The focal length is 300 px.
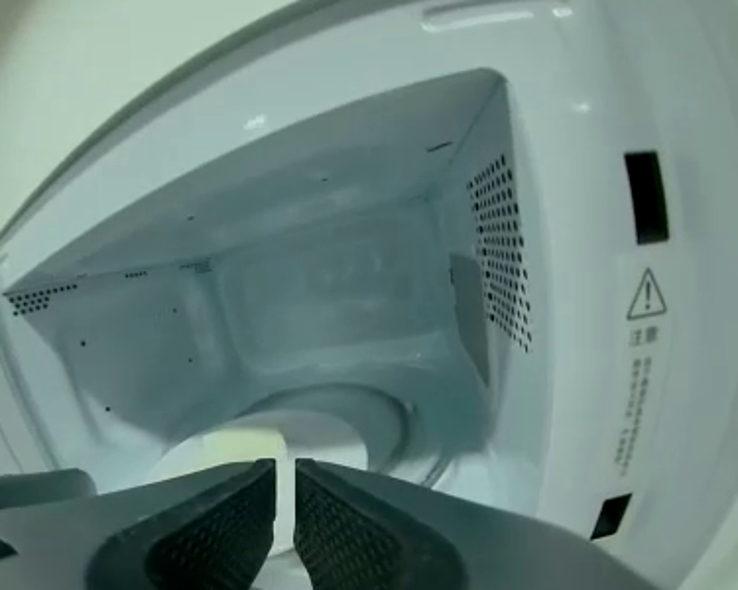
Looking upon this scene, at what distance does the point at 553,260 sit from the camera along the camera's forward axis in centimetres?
7.3

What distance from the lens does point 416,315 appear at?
351mm

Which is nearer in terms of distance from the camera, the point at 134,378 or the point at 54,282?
the point at 54,282

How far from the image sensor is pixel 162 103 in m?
0.07

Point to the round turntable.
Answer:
(347, 427)

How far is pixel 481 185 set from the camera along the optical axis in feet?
0.40

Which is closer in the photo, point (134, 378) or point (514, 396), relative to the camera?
point (514, 396)

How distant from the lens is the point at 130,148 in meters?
0.08

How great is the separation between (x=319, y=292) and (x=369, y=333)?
78 mm

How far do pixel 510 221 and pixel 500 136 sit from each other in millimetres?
26

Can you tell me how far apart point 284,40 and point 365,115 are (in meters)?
0.03

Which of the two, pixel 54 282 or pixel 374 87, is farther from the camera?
pixel 54 282

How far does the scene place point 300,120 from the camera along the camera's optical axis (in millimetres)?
71

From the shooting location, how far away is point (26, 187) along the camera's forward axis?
0.264ft

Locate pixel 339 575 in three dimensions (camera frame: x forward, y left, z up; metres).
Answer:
(0.071, 0.004, -0.086)

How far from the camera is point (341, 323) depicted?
365 millimetres

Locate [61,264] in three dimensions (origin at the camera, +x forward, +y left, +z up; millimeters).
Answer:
(110, 167, 20)

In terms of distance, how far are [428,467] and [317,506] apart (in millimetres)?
118
